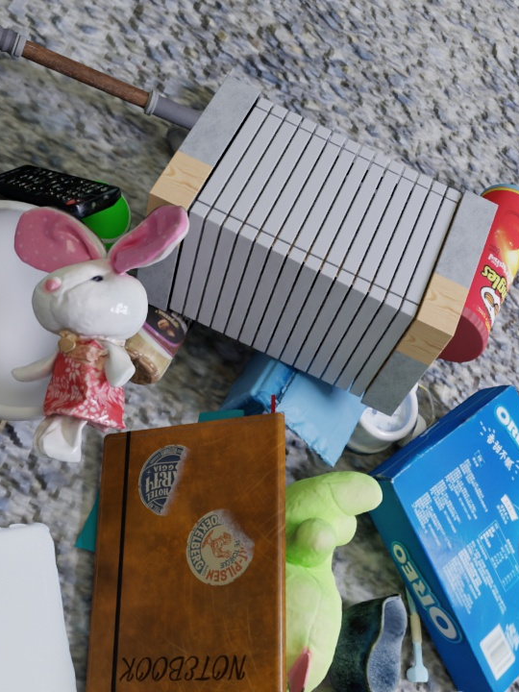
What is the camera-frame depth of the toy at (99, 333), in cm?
64.9
